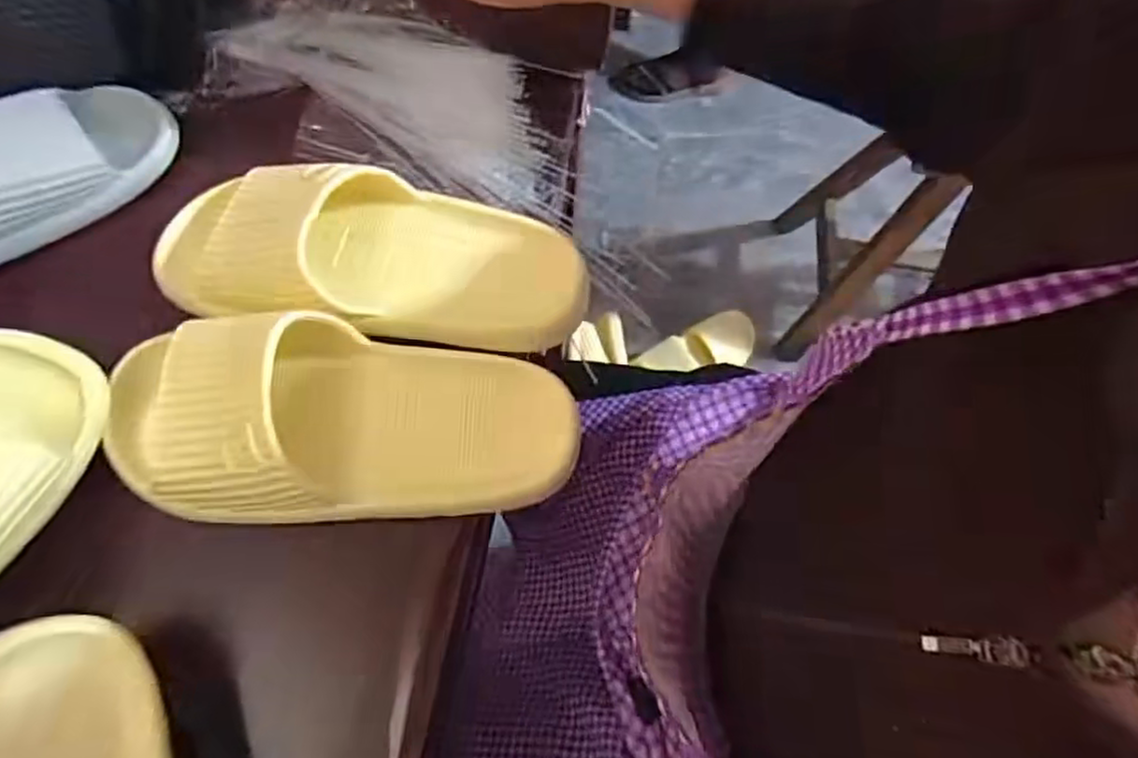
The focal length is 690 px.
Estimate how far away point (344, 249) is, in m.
0.365
